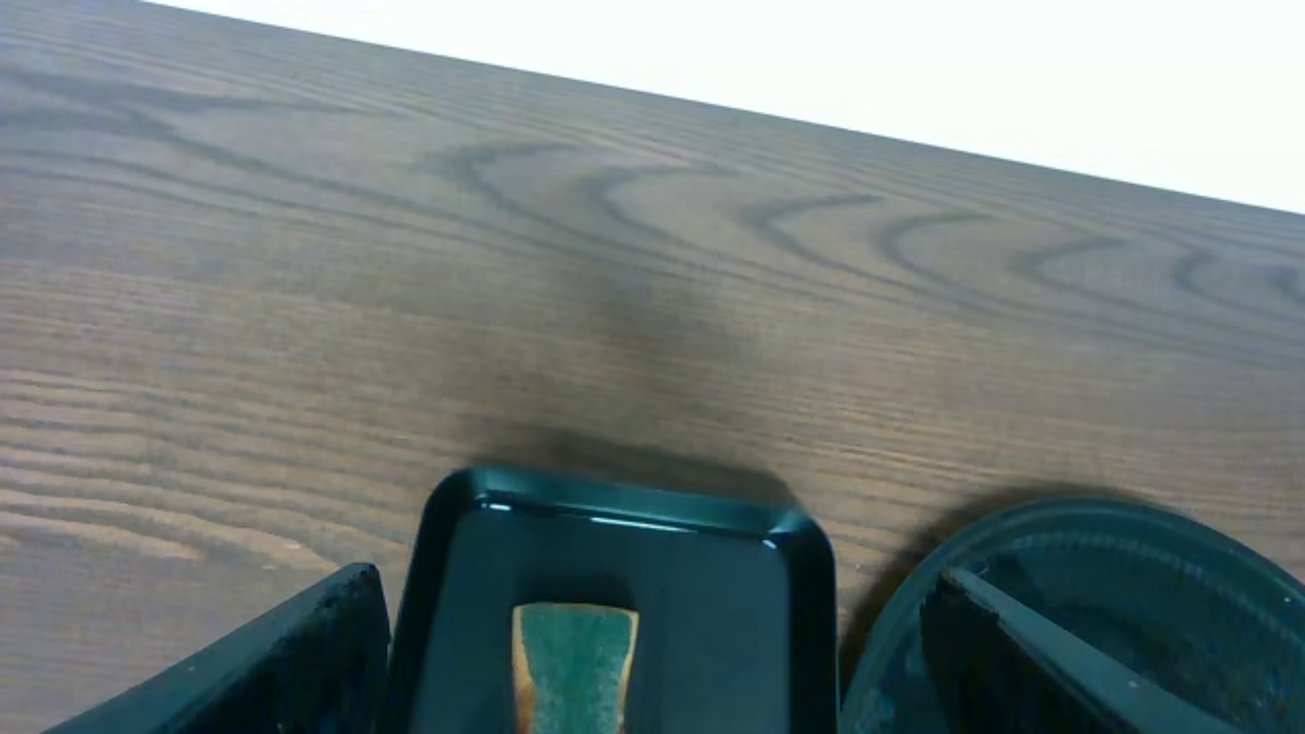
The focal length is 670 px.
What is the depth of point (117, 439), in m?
0.315
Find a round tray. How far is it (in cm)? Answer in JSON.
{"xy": [1142, 561], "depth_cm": 37.2}
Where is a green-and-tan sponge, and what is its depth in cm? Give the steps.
Location: (576, 659)
Edges: (514, 668), (631, 668)
Size in pixels = 631 − 514 = 117 px
Real size ≈ 4.9 cm
Depth = focal length × real size / size in pixels = 670 × 4.9 / 117 = 28.1 cm
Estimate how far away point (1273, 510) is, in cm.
41.0
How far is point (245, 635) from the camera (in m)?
0.070
